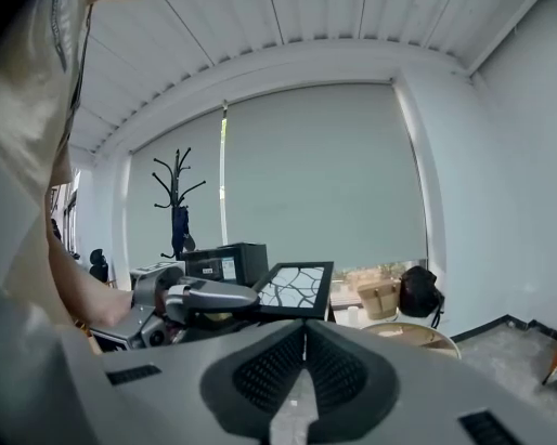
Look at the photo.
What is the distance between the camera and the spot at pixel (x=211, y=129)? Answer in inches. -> Around 62.8 inches.
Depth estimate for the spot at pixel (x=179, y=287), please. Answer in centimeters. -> Around 17.3 centimeters.
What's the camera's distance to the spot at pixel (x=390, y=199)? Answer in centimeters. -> Around 110.3 centimeters.
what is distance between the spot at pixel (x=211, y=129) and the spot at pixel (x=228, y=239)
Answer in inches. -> Around 45.9 inches.
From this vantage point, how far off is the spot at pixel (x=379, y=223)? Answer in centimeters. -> Around 111.2 centimeters.
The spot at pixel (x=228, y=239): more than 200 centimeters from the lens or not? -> Nope.
